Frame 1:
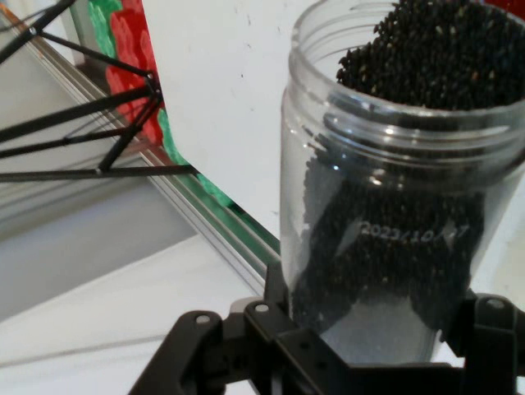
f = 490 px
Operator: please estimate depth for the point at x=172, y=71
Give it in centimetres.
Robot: 68.3
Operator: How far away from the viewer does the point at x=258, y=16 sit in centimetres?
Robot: 45.4
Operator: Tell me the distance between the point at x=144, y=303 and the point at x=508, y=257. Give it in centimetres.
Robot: 61.3
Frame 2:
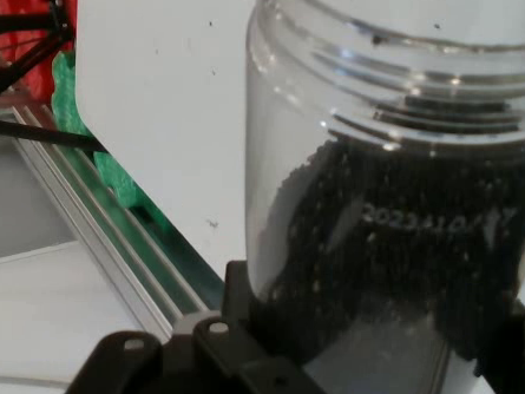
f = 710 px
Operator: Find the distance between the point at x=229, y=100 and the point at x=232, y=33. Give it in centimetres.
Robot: 4.9
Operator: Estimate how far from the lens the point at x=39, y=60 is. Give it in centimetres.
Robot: 83.6
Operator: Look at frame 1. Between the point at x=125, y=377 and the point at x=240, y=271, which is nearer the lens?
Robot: point at x=125, y=377
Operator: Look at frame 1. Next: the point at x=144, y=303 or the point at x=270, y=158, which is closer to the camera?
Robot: point at x=270, y=158
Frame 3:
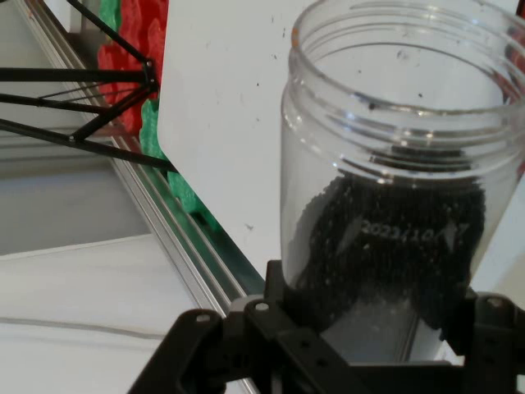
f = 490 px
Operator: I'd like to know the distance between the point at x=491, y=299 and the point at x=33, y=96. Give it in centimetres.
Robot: 121.4
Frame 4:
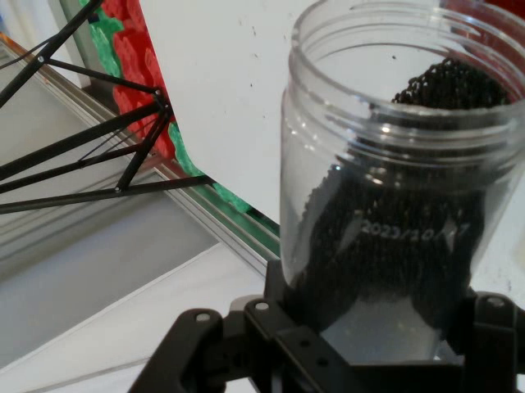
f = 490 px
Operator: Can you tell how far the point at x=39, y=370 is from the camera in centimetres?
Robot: 74.5
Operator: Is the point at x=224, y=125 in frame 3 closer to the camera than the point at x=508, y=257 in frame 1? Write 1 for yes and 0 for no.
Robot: 0
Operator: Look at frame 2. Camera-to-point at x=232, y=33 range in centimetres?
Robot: 50.6
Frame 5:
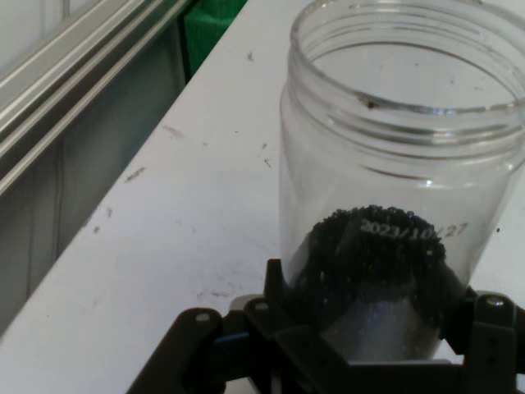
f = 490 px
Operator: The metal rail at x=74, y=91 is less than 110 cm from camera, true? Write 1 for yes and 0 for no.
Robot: 1
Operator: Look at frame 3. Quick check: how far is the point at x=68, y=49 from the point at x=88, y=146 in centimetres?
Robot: 85.9
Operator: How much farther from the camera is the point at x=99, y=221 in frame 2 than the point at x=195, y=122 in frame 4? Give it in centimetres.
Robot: 13.1
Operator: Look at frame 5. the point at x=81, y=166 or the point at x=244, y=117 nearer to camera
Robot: point at x=244, y=117
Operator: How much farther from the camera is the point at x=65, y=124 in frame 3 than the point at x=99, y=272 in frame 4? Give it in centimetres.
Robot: 17.3
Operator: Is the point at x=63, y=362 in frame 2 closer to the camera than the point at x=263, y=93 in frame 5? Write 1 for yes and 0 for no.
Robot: 0
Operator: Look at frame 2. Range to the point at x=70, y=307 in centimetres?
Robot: 81.8
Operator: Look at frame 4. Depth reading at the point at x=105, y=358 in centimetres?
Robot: 75.3
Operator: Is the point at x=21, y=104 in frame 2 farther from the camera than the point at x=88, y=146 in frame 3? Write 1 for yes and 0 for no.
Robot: 1
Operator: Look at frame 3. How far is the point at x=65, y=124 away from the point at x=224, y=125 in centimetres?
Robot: 63.4
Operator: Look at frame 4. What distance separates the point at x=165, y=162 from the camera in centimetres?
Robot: 110.3
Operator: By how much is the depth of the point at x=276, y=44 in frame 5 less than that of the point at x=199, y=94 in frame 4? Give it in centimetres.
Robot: 16.1
